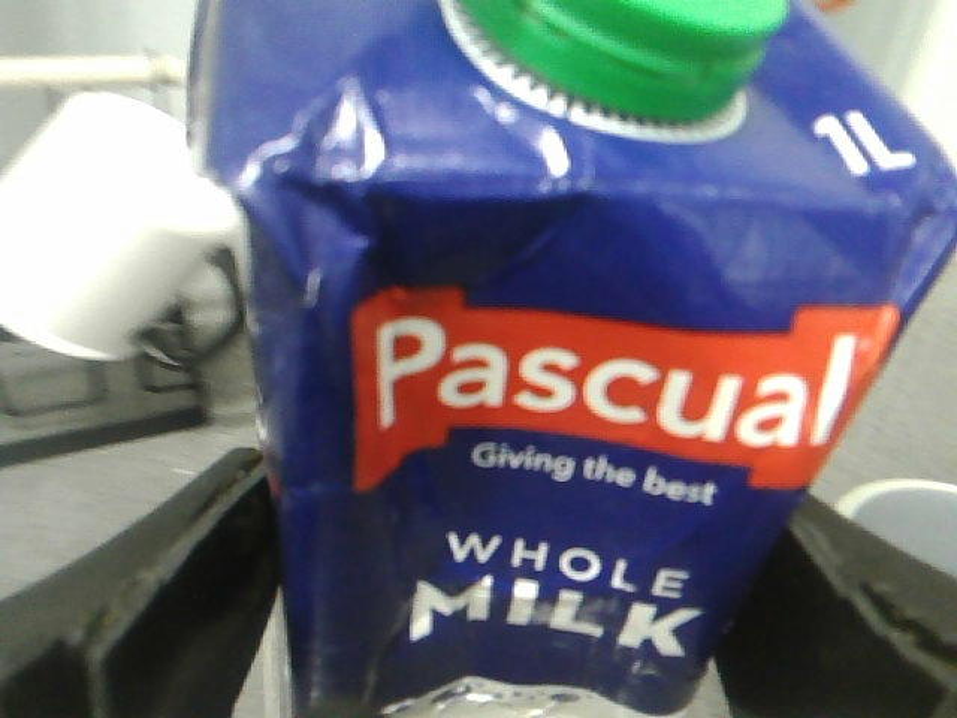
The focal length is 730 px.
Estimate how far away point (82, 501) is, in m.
0.342
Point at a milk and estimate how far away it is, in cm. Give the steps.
Pixel: (583, 450)
Edge pixels: (254, 358), (888, 358)
Apparent size = 888 - 254 = 634 px
Real size ≈ 5.4 cm
Depth = focal length × real size / apparent size = 730 × 5.4 / 634 = 6.2 cm
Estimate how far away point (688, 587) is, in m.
0.080
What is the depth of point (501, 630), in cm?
8.5
